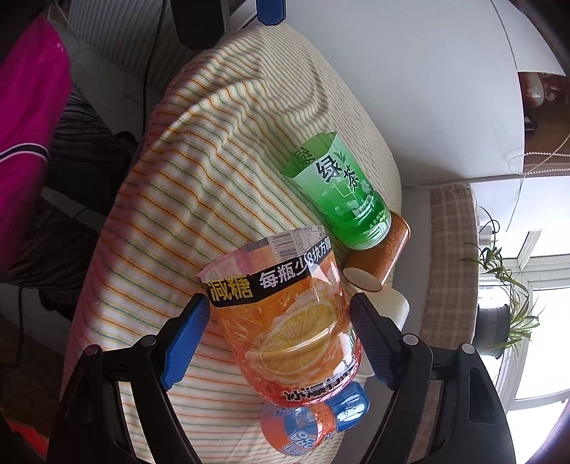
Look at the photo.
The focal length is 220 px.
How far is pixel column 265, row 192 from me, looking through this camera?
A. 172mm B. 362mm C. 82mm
A
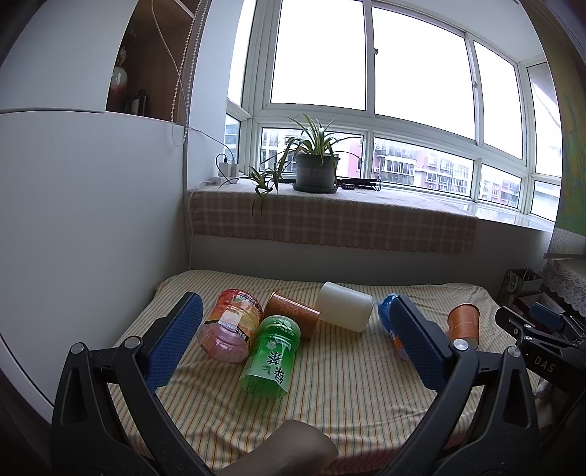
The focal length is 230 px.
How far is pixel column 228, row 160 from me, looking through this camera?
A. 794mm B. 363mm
A
